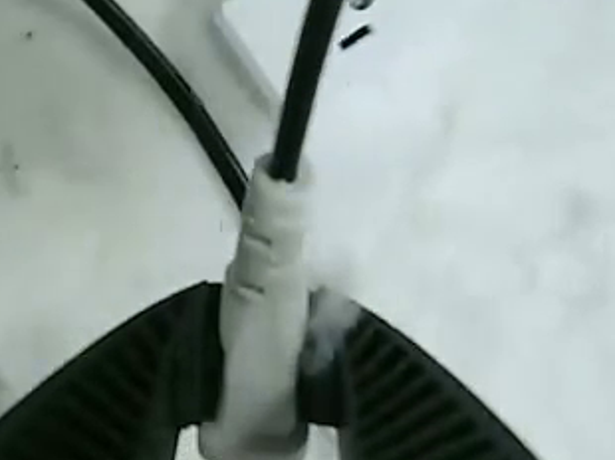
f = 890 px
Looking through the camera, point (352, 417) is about 4.4 inches away.
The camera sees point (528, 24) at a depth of 7.3 inches.
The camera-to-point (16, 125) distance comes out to 7.3 inches.
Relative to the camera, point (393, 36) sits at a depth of 6.5 inches.
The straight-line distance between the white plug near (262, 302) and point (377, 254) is 2.8 inches.
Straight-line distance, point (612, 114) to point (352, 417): 4.2 inches.
